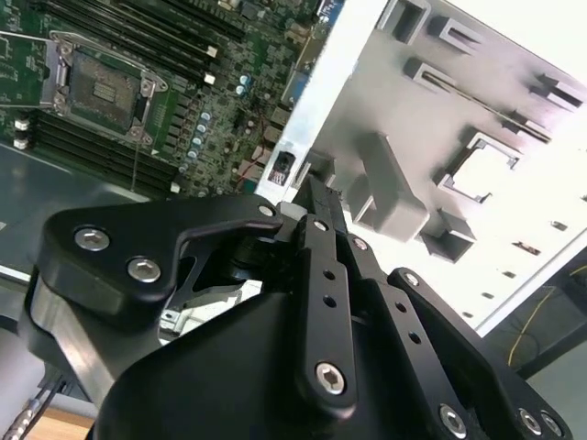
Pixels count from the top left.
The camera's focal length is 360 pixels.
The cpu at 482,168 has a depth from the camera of 0.351 meters.
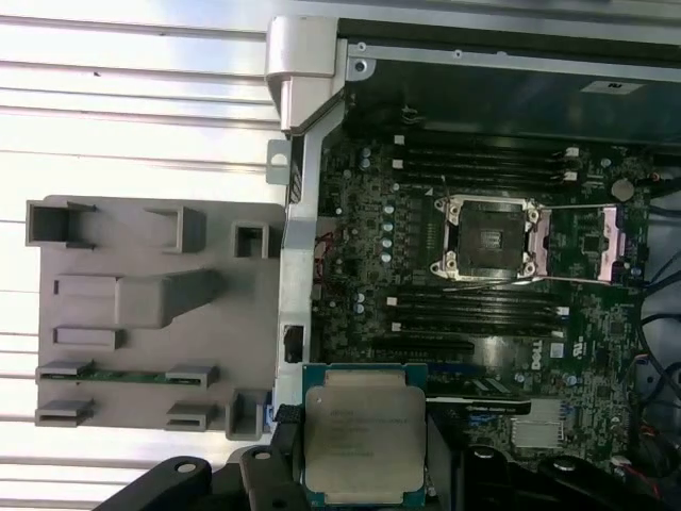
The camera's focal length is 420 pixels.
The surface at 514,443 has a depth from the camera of 0.372 meters.
